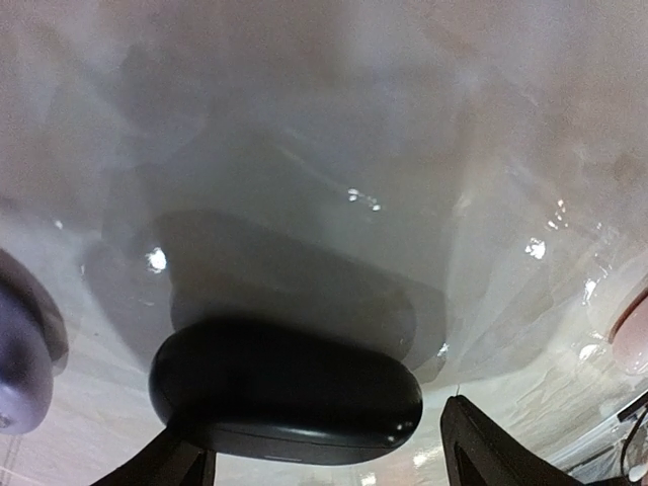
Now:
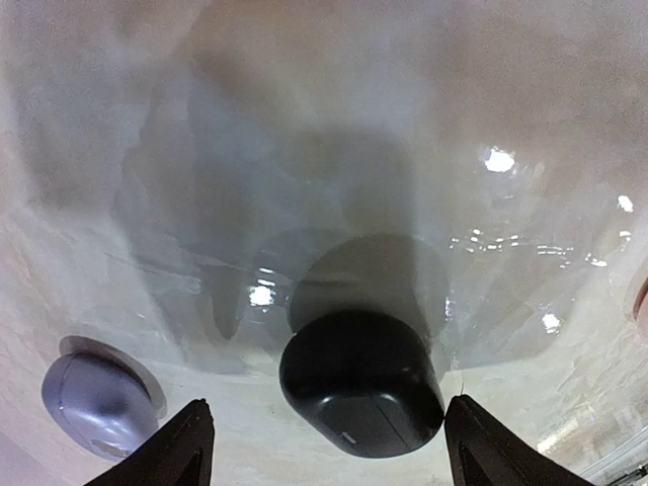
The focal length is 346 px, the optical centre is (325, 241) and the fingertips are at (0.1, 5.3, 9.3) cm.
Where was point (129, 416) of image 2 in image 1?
[23, 372]
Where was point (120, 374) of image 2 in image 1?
[20, 305]
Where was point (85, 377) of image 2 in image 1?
out of view
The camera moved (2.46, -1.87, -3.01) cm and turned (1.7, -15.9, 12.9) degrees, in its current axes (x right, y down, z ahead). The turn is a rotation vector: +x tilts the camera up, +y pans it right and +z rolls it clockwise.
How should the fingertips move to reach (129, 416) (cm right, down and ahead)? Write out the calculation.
Match in image 1: (23, 372)
Lens distortion: too large to triangulate
Depth ≈ 9.7 cm
Right of the camera ≈ -6.9 cm
Down from the camera ≈ 6.1 cm
Offset = (right, down, depth) − fingertips = (-6.9, 6.1, 9.7) − (0.1, 5.3, 9.3) = (-7.0, 0.8, 0.4) cm
Between the fingers? no
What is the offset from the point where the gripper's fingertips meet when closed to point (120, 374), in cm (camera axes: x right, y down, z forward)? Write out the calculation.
Match in image 1: (20, 305)
Lens distortion: too large to triangulate
Depth ≈ 10.4 cm
Right of the camera ≈ -7.4 cm
Down from the camera ≈ 4.8 cm
Offset = (right, down, depth) − fingertips = (-7.4, 4.8, 10.4) − (0.1, 5.3, 9.3) = (-7.5, -0.5, 1.1) cm
Between the fingers? no
